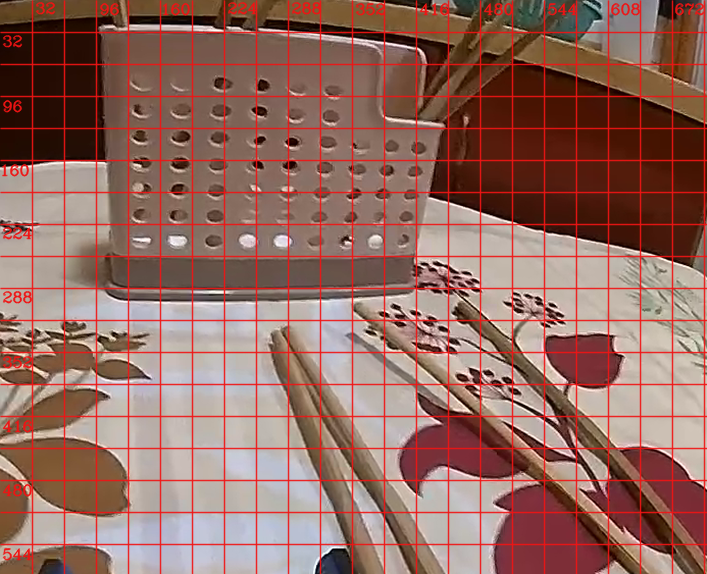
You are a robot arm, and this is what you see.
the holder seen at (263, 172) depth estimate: 0.32m
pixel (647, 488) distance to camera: 0.24m
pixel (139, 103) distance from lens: 0.28m
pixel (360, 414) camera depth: 0.26m
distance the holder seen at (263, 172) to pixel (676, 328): 0.33m
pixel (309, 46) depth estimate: 0.29m
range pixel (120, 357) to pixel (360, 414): 0.11m
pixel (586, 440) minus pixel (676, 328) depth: -0.16m
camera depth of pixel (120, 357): 0.27m
